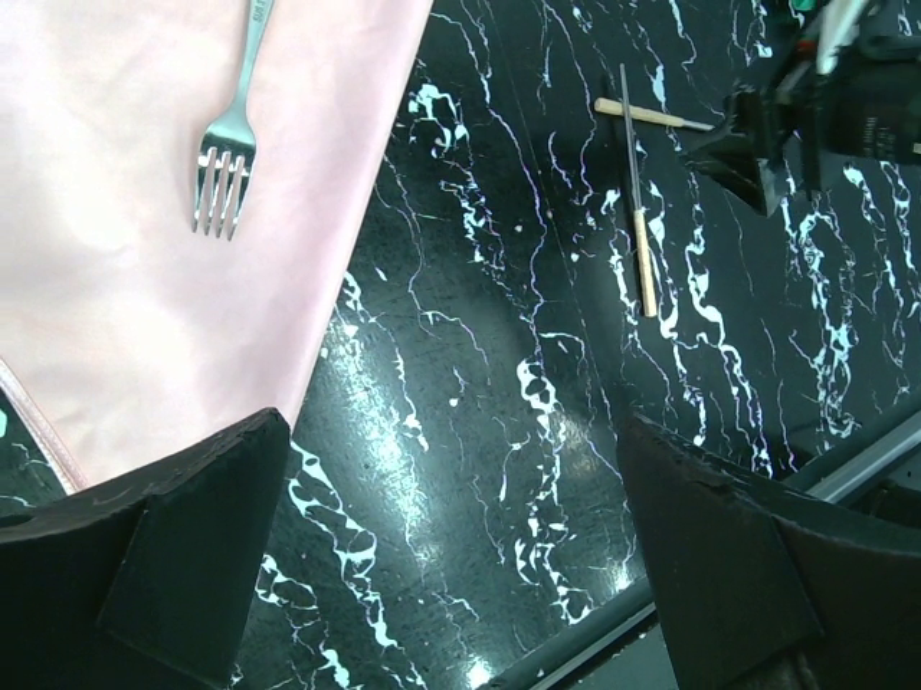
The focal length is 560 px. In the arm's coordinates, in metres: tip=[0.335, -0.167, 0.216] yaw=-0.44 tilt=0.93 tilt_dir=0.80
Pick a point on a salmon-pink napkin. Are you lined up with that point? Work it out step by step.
Salmon-pink napkin: at (148, 331)
Going straight down, the gripper lands at: (321, 378)
Error right in the picture ≈ -0.092 m
Error up in the picture ≈ 0.026 m
Picture right, in the arm's axes = (cos(yaw), sin(yaw)) = (cos(-0.44), sin(-0.44)) = (0.905, -0.426)
Picture up, in the arm's axes = (-sin(yaw), cos(yaw)) = (0.426, 0.905)
Move = error right · picture right + error up · picture up = -0.092 · (0.905, -0.426) + 0.026 · (0.426, 0.905) = (-0.072, 0.063) m
Goal = tip + move = (0.335, -0.167) + (-0.072, 0.063) = (0.263, -0.104) m
Length of the move = √((-0.072)² + 0.063²) = 0.096 m
Lined up (within 0.02 m)? 0.096 ≥ 0.02, so no
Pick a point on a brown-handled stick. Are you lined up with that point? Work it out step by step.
Brown-handled stick: at (606, 107)
Going straight down, the gripper lands at: (321, 378)
Error right in the picture ≈ 0.199 m
Error up in the picture ≈ 0.195 m
Picture right, in the arm's axes = (cos(yaw), sin(yaw)) = (cos(-0.44), sin(-0.44)) = (0.905, -0.426)
Picture up, in the arm's axes = (-sin(yaw), cos(yaw)) = (0.426, 0.905)
Move = error right · picture right + error up · picture up = 0.199 · (0.905, -0.426) + 0.195 · (0.426, 0.905) = (0.263, 0.092) m
Goal = tip + move = (0.335, -0.167) + (0.263, 0.092) = (0.598, -0.075) m
Length of the move = √(0.263² + 0.092²) = 0.279 m
Lined up (within 0.02 m)? 0.279 ≥ 0.02, so no
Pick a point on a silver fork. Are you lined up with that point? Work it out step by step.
Silver fork: at (228, 143)
Going straight down, the gripper lands at: (321, 378)
Error right in the picture ≈ -0.053 m
Error up in the picture ≈ 0.127 m
Picture right, in the arm's axes = (cos(yaw), sin(yaw)) = (cos(-0.44), sin(-0.44)) = (0.905, -0.426)
Picture up, in the arm's axes = (-sin(yaw), cos(yaw)) = (0.426, 0.905)
Move = error right · picture right + error up · picture up = -0.053 · (0.905, -0.426) + 0.127 · (0.426, 0.905) = (0.006, 0.138) m
Goal = tip + move = (0.335, -0.167) + (0.006, 0.138) = (0.341, -0.029) m
Length of the move = √(0.006² + 0.138²) = 0.138 m
Lined up (within 0.02 m)? 0.138 ≥ 0.02, so no
